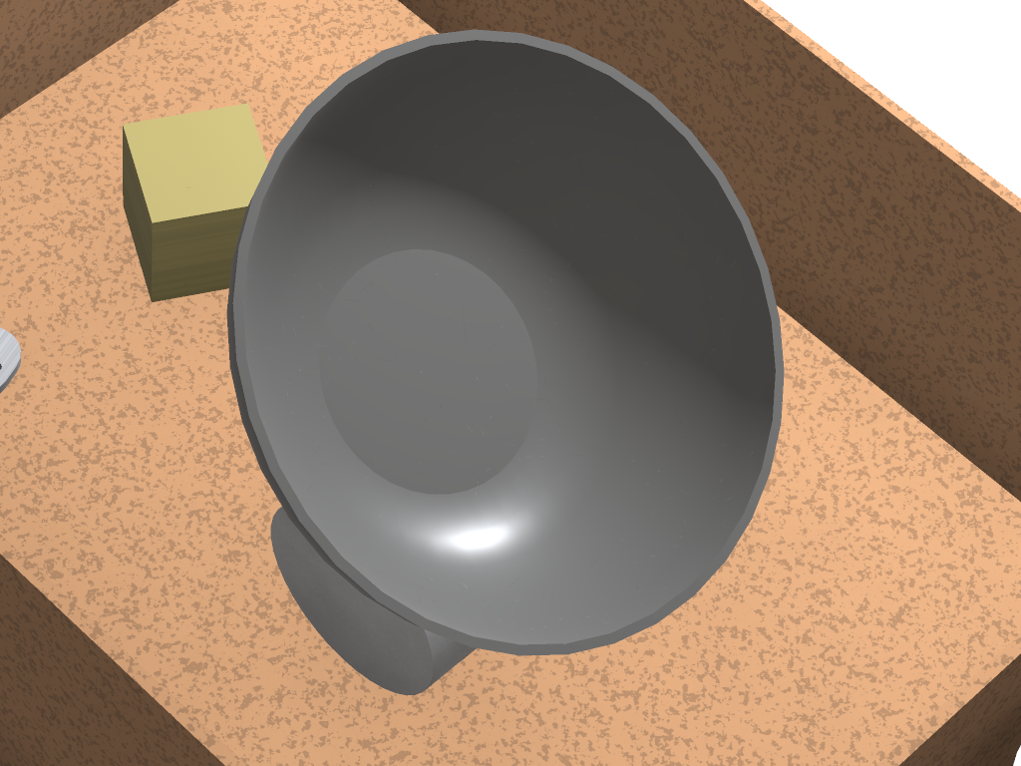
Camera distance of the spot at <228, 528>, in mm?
approx. 1074 mm

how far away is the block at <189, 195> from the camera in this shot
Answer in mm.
approx. 1097 mm

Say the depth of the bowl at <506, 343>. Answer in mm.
approx. 1017 mm

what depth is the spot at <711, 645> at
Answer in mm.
approx. 1064 mm

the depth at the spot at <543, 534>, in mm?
approx. 1003 mm

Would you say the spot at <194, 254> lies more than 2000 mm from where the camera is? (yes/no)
no

